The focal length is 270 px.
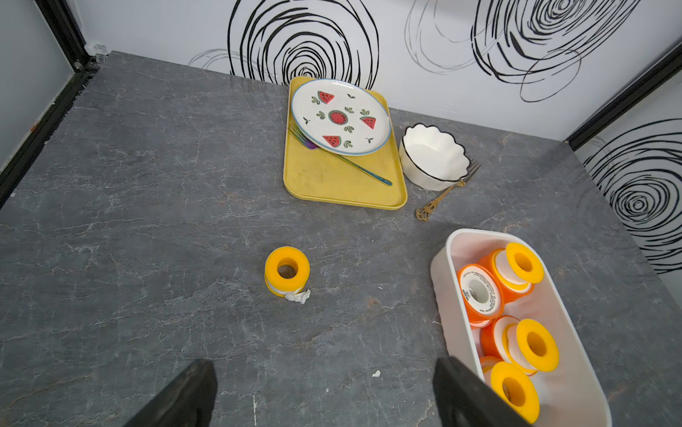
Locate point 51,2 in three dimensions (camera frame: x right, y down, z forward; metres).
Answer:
(-0.479, -0.326, 0.412)

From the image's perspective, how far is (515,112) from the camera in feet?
2.34

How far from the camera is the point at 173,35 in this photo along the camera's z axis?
49.5 cm

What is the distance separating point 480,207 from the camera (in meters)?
0.54

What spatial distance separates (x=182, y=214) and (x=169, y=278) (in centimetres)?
8.9

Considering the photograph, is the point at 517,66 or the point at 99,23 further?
the point at 517,66

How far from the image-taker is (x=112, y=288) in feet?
0.95

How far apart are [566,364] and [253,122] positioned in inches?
22.95

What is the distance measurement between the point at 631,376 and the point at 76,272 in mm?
789

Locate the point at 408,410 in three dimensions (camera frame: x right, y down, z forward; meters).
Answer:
(0.079, 0.220, 0.317)

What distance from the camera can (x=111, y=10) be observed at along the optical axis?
1.496 feet

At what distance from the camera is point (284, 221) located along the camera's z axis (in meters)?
0.40

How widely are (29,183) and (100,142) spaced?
0.10 m

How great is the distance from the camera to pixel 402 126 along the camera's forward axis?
2.009 feet

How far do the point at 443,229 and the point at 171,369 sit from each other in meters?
0.44

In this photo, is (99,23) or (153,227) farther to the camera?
(99,23)

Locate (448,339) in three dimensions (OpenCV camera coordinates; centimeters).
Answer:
(14.2, 15.7, 36.2)

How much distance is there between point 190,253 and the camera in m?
0.34

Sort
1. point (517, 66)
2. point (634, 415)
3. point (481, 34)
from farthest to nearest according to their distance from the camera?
point (517, 66) > point (481, 34) > point (634, 415)

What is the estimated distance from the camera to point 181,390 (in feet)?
0.23

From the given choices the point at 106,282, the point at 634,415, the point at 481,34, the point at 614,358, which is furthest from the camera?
the point at 481,34

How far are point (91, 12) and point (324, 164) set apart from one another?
0.49 meters

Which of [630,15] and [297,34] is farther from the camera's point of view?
[630,15]
